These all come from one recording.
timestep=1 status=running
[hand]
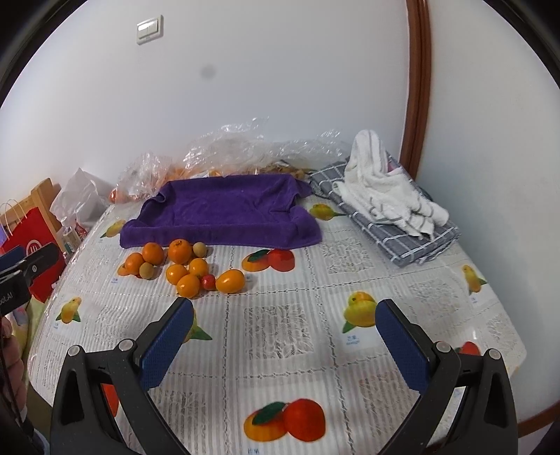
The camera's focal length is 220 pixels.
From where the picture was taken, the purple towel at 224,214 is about 43.7 cm away.
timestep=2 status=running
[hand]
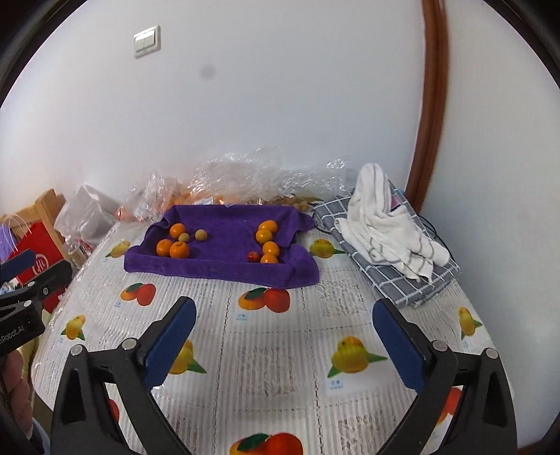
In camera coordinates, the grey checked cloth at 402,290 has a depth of 31.5 cm.
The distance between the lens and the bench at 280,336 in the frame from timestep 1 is 23.9 cm.
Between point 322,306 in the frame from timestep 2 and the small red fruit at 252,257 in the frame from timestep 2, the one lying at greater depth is the small red fruit at 252,257 in the frame from timestep 2.
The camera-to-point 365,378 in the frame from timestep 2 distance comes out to 22.7 cm.
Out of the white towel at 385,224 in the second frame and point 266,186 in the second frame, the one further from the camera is point 266,186 in the second frame.
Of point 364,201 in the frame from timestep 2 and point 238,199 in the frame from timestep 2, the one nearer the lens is point 364,201 in the frame from timestep 2.
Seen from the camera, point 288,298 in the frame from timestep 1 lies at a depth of 28.6 cm.
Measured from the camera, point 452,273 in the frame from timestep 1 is 30.1 cm away.
